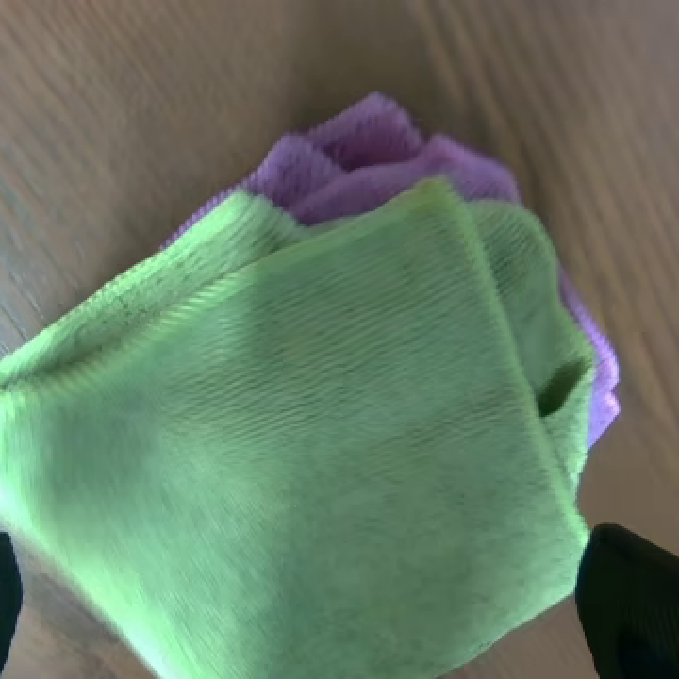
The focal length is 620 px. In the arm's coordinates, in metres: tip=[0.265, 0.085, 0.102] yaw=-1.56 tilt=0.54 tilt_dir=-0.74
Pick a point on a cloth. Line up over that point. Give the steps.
Cloth: pixel (268, 442)
Where the gripper would land: (186, 455)
Offset right in the picture: about 0.020 m
Offset up in the picture: about 0.003 m
Picture right, in the arm's axes = (cos(yaw), sin(yaw)) = (cos(-1.56), sin(-1.56)) = (0.011, -1.000)
Picture up, in the arm's axes = (-sin(yaw), cos(yaw)) = (1.000, 0.011)
Move = offset right * picture right + offset up * picture up = 0.020 * (0.011, -1.000) + 0.003 * (1.000, 0.011) = (0.003, -0.020) m
New position = tip + move = (0.265, 0.085) + (0.003, -0.020) = (0.268, 0.065) m
Length of the move = sqrt(0.003^2 + (-0.020)^2) = 0.02022 m
Lined up before the move (within 0.02 m)? 0.02022 >= 0.02, so no
